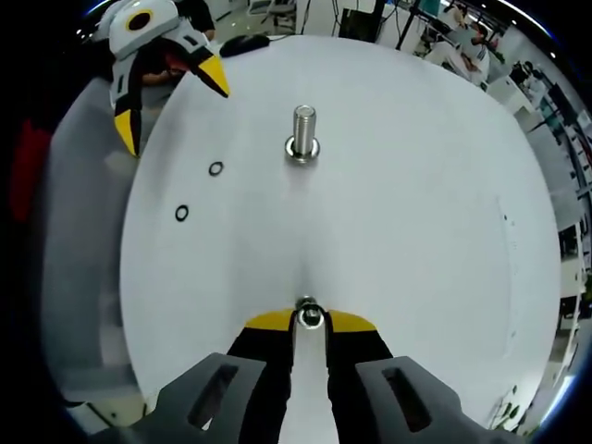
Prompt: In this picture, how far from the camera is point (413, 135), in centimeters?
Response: ~22.2 cm

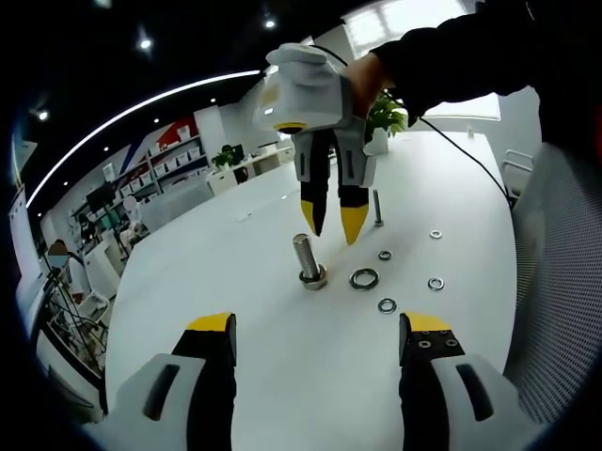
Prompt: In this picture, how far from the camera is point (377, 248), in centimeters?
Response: ~27.0 cm

